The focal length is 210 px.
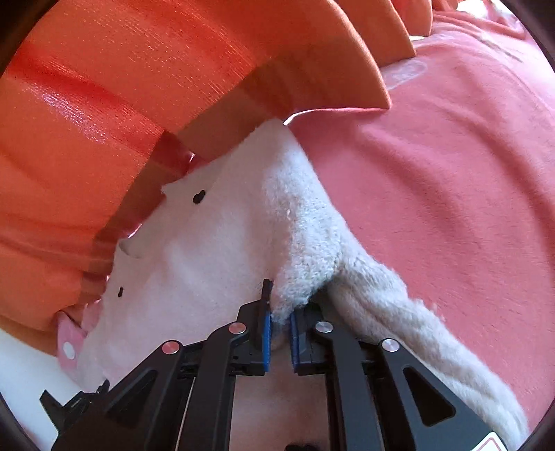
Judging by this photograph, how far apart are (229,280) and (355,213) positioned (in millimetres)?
96

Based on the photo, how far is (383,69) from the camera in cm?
17.6

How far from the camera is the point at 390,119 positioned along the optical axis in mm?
145

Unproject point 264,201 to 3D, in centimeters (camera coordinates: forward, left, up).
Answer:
(14.6, 0.9, 2.0)

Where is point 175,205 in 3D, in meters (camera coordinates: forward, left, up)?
(0.263, 0.135, 0.035)

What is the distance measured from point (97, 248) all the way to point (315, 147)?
42.8cm

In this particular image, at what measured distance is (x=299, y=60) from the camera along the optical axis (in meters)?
0.160

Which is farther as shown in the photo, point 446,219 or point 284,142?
point 284,142

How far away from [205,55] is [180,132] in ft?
0.328

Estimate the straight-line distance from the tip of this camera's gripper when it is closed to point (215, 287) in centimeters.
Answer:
4.9

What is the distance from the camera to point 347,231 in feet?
0.339

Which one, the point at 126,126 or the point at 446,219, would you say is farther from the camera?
the point at 126,126

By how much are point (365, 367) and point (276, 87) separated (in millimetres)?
254

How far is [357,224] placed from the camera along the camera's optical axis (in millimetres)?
127

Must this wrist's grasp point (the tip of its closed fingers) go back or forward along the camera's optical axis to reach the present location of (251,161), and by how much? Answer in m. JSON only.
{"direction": "forward", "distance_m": 0.050}

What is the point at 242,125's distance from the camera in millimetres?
233

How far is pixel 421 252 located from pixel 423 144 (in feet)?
0.264

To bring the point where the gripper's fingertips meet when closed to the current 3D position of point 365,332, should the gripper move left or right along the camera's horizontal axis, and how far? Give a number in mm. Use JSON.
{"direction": "right", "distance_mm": 36}

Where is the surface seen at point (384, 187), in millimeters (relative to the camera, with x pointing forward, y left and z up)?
(125, -71, 29)

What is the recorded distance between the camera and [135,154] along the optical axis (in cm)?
23.7

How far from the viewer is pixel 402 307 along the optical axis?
72mm

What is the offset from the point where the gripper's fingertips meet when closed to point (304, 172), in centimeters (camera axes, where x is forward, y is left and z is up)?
(0.9, -1.7, 7.6)

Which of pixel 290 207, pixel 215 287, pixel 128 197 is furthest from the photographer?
pixel 128 197

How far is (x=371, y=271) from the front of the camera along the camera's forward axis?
84 millimetres

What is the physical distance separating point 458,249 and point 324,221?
0.076 meters

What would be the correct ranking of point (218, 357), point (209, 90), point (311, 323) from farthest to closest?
point (209, 90)
point (311, 323)
point (218, 357)

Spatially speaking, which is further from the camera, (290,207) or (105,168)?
(105,168)
